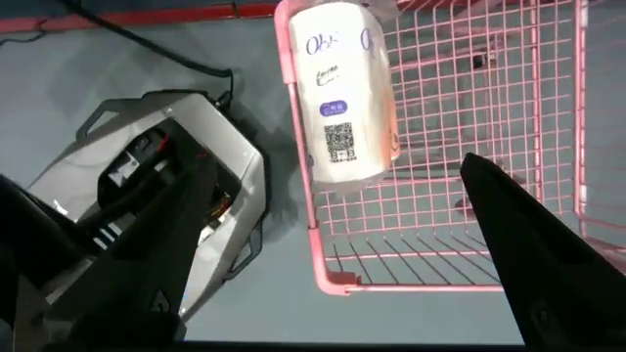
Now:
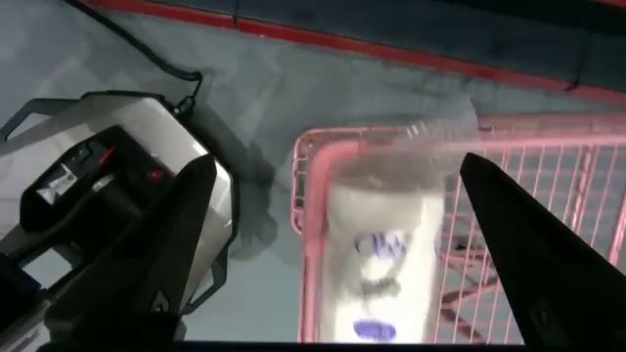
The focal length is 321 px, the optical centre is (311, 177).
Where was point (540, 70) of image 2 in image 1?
out of view
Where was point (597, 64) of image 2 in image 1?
out of view
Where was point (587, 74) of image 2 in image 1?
out of view
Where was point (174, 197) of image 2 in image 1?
on the gripper
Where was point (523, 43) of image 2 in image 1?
out of view
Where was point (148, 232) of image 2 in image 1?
on the gripper
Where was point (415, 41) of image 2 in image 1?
out of view
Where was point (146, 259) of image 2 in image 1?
on the gripper
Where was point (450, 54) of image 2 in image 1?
out of view
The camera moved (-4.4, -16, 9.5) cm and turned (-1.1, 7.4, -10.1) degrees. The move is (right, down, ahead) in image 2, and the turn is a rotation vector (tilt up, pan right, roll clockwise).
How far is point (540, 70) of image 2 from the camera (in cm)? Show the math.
In image 1: out of view, so can't triangulate
Depth by eye ≈ 78.3 cm
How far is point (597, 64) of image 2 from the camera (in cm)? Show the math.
In image 1: out of view, so can't triangulate
Depth by eye ≈ 77.9 cm
